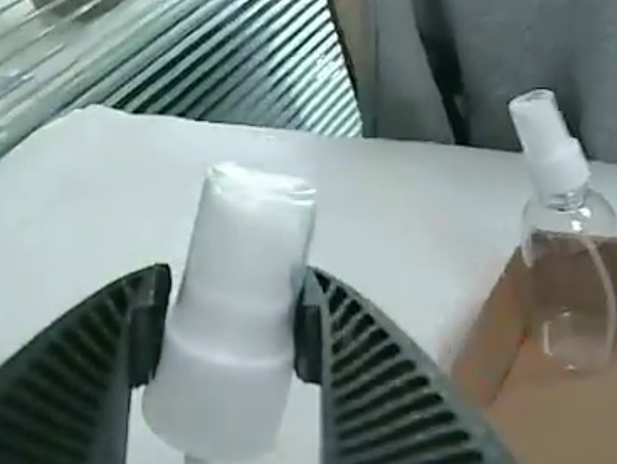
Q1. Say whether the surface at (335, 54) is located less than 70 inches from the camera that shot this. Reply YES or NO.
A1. YES

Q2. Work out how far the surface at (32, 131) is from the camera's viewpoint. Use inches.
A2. 32.2

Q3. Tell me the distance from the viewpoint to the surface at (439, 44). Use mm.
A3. 557

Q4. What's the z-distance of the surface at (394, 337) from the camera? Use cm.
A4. 11.2

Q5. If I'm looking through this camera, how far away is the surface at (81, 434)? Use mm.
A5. 92

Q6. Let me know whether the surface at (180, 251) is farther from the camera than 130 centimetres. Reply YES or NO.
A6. NO

